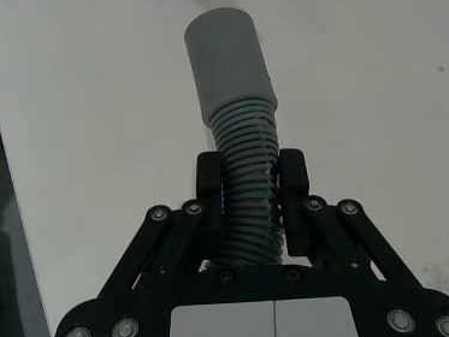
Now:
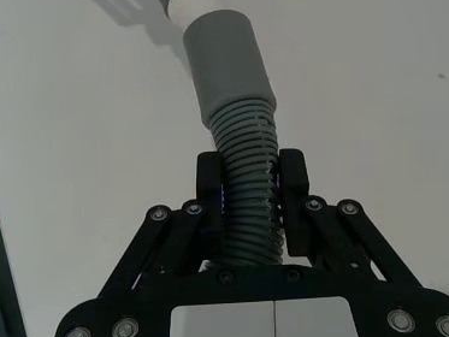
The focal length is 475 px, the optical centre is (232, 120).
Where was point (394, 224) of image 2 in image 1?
[388, 207]
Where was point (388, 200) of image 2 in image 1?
[384, 184]
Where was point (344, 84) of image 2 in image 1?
[346, 73]
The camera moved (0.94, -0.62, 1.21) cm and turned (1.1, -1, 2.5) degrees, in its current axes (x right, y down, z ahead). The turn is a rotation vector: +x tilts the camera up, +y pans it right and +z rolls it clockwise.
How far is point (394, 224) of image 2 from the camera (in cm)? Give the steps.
In image 1: (388, 207)
Lens distortion: small
With the camera's turn undone = (388, 207) rotated by (-1.1, 1, -2.5) degrees = (402, 210)
Parallax in y = 210 - 224 = -14 px
Pixels from centre = 210 - 120 = 90 px
Depth = (focal length * move down - pixels from centre * move ahead) / parallax = (475 * (-0.62) - 90 * 1.21) / (-14) = (-294.5 - 108.9) / (-14) = -403.4 / (-14) = 28.8 cm
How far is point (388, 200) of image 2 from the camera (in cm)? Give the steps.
In image 1: (384, 184)
Lens distortion: small
With the camera's turn undone = (384, 184) rotated by (-1.1, 1, -2.5) degrees = (396, 187)
Parallax in y = 187 - 200 = -13 px
Pixels from centre = 187 - 120 = 67 px
Depth = (focal length * move down - pixels from centre * move ahead) / parallax = (475 * (-0.62) - 67 * 1.21) / (-13) = (-294.5 - 81.07) / (-13) = -375.57 / (-13) = 28.9 cm
